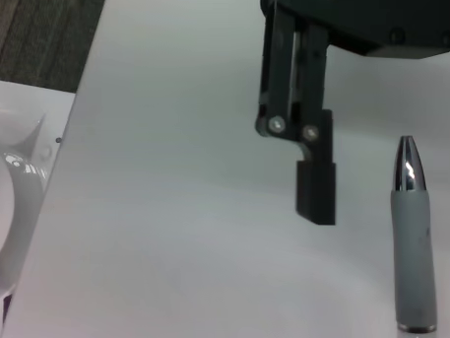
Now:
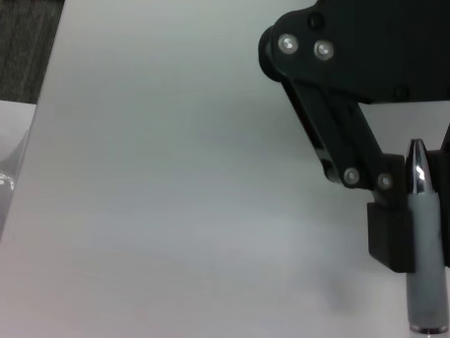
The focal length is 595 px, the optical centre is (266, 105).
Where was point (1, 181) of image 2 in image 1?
[16, 163]
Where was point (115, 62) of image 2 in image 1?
[156, 44]
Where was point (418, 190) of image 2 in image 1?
moved
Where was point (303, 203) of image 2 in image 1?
hidden
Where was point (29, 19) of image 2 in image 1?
[48, 6]
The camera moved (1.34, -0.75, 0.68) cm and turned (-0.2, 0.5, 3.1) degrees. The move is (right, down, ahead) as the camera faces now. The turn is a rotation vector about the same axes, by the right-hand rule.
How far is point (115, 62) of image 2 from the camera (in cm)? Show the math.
In image 1: (156, 44)
Lens distortion: small
Without the rotation = (156, 44) rotated by (0.2, -0.5, -3.1) degrees = (147, 48)
Disparity in x = 147 − 115 = 32 px
Pixels from centre = 147 − 266 = -119 px
Depth = (focal length × move right − pixels from centre × move ahead) / disparity = (595 × 1.34 − (-119) × 0.68) / 32 = (797.3 − (-80.92)) / 32 = 878.22 / 32 = 27.4 cm
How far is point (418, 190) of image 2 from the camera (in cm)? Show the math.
In image 1: it moved, so can't triangulate
Depth ≈ 16.8 cm
